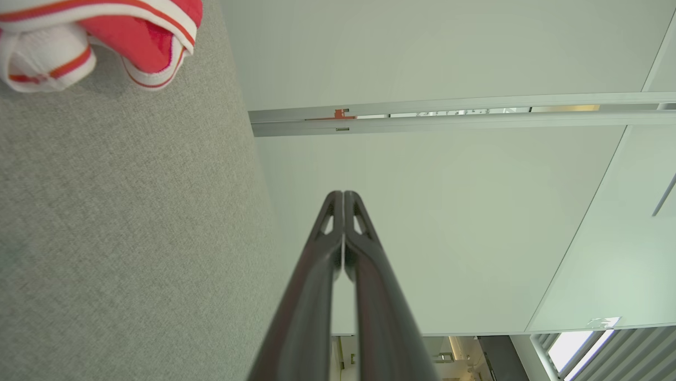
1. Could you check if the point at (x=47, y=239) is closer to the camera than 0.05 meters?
No
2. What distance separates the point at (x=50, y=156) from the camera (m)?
0.125 meters
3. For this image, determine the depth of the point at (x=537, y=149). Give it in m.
0.719 meters
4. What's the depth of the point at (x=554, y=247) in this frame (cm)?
90.2 centimeters
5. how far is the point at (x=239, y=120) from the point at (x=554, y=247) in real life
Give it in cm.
105.3 centimeters
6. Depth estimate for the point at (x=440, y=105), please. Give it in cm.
66.7 centimeters
